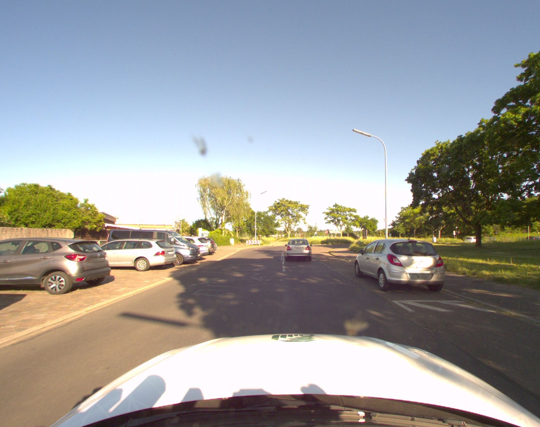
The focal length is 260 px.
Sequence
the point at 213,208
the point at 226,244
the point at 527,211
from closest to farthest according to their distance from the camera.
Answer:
the point at 527,211
the point at 226,244
the point at 213,208

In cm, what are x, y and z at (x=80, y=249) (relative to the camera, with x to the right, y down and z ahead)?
(-553, 108, 808)

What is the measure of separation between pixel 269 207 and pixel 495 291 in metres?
69.3

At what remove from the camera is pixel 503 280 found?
7.59m

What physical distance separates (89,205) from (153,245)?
7.26 m

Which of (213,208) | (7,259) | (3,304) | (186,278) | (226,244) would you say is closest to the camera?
(3,304)

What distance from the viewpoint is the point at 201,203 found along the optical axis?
49.5 meters

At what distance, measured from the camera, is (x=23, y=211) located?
47.1 feet

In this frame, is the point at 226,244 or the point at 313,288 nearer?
the point at 313,288

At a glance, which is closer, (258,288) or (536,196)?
(258,288)

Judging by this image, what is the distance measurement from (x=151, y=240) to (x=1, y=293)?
553cm

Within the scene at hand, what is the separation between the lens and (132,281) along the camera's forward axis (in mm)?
9605

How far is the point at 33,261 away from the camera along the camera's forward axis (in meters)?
7.68

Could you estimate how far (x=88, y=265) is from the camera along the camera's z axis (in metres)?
8.05

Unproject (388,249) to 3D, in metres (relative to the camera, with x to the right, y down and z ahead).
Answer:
(3.37, 1.01, 7.09)

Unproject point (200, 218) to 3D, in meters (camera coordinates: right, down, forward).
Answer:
(-14.10, 1.19, 55.59)

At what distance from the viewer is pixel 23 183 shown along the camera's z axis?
1557 centimetres

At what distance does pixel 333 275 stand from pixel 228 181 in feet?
127

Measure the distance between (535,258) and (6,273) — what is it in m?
24.3

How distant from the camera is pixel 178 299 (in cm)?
651

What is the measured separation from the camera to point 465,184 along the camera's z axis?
2872 cm

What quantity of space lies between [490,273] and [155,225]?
117ft

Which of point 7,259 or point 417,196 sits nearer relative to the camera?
point 7,259
